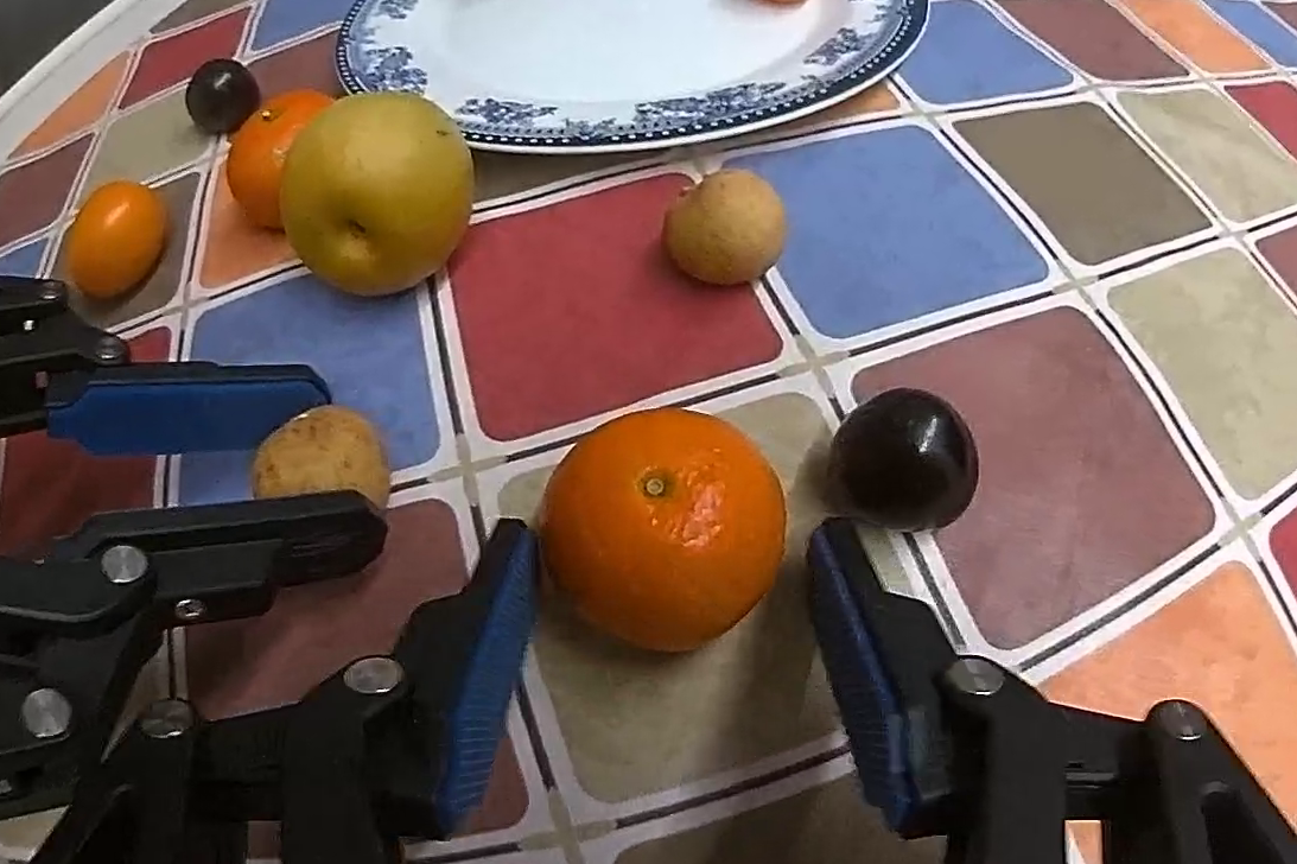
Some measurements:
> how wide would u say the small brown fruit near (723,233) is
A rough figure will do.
27 mm
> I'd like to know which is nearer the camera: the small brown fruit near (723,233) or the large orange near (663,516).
the large orange
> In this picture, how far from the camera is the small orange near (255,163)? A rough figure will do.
170 mm
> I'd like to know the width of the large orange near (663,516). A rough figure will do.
37 mm
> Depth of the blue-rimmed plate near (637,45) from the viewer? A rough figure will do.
232 mm
